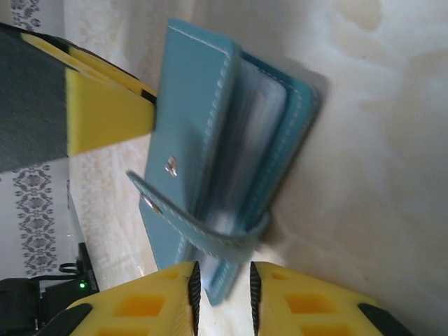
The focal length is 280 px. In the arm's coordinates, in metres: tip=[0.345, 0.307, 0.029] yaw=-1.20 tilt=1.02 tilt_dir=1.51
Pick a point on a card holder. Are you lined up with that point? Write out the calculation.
Card holder: pixel (203, 61)
Going straight down, the gripper lands at: (262, 263)
Gap right in the image ≈ -0.005 m
Gap up in the image ≈ 0.071 m
Image right, in the arm's axes = (cos(yaw), sin(yaw)) = (cos(-1.20), sin(-1.20)) = (0.362, -0.932)
Image up, in the arm's axes = (-sin(yaw), cos(yaw)) = (0.932, 0.362)
Move = gap right × image right + gap up × image up = -0.005 × (0.362, -0.932) + 0.071 × (0.932, 0.362) = (0.064, 0.030) m
Goal = tip + move = (0.345, 0.307) + (0.064, 0.030) = (0.409, 0.337) m
Length of the move = √(0.064² + 0.030²) = 0.071 m
Lined up (within 0.02 m)? 0.071 ≥ 0.02, so no
